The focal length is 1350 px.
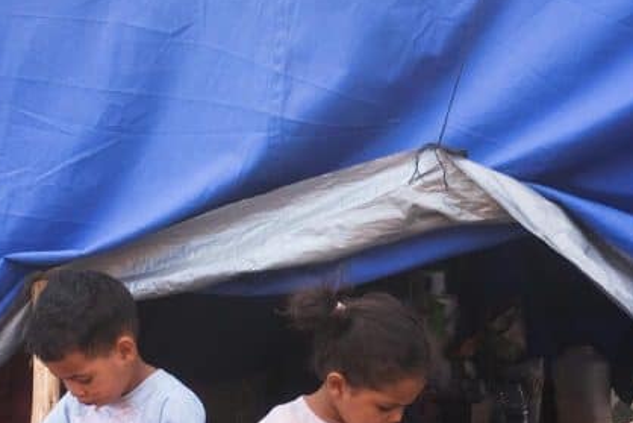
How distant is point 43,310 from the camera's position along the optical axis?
2750 millimetres

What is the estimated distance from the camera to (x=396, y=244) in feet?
10.4

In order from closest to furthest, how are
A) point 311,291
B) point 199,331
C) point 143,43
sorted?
point 311,291
point 143,43
point 199,331

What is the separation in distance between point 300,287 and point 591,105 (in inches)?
32.8

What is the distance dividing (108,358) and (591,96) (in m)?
1.20

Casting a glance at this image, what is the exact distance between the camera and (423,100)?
3.16 metres

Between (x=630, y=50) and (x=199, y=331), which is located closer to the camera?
(x=630, y=50)

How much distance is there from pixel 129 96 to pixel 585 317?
360 cm

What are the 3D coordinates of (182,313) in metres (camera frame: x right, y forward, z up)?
(-0.45, 4.48, -0.34)

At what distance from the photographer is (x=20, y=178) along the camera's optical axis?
3504mm

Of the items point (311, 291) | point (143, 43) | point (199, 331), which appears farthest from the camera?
point (199, 331)

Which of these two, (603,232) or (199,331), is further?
(199,331)

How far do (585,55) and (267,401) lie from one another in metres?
2.26

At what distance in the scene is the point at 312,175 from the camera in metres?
3.25

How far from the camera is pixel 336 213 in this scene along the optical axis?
3.18 meters

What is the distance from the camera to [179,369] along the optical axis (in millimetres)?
4545

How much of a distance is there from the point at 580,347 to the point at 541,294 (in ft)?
2.27

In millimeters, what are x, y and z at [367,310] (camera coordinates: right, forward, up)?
(95, 2543, -186)

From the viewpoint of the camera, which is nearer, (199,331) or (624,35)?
(624,35)

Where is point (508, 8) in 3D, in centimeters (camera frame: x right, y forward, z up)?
(43, 311, 46)

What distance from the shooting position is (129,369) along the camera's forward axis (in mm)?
2847

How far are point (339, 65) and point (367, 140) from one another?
0.19 m

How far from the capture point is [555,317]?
6.42 meters
